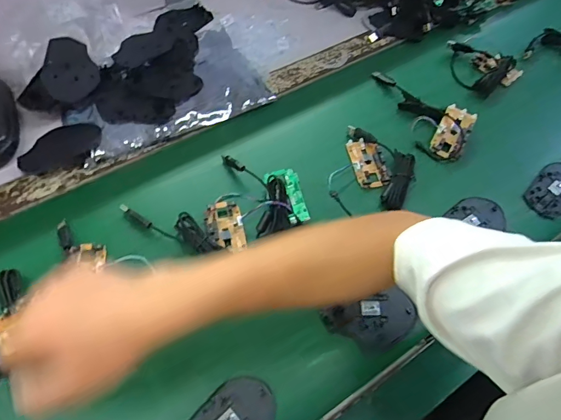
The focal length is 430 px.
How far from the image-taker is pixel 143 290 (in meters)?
0.337

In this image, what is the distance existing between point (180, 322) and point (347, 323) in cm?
21.8

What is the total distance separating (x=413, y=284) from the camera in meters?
0.357

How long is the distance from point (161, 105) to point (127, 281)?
34.6 cm

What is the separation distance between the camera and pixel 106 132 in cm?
60.8

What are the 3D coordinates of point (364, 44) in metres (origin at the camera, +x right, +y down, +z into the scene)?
(0.150, -0.298, 0.769)

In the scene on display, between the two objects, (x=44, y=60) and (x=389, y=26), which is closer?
(x=44, y=60)

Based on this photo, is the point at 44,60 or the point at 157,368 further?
the point at 44,60

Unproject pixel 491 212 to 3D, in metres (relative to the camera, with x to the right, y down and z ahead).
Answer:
(0.287, 0.003, 0.582)

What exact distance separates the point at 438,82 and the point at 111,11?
57.0cm

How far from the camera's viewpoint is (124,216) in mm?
543

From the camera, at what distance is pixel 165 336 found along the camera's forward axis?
33.7cm

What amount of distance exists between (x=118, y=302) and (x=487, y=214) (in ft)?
1.584

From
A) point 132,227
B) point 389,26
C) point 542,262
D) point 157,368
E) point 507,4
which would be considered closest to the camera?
point 542,262

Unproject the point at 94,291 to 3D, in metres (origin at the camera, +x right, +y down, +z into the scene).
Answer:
(-0.143, 0.062, 0.328)

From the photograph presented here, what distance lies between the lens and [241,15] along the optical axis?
798 mm

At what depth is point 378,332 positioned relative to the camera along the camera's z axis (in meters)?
0.491

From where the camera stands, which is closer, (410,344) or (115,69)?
(410,344)

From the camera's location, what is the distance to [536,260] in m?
0.283

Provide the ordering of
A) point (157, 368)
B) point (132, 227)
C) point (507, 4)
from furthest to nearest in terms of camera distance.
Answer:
point (507, 4), point (132, 227), point (157, 368)

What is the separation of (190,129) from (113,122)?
0.111 metres

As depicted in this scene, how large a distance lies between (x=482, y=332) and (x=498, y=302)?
0.025 metres

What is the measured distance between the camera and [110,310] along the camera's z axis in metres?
0.326
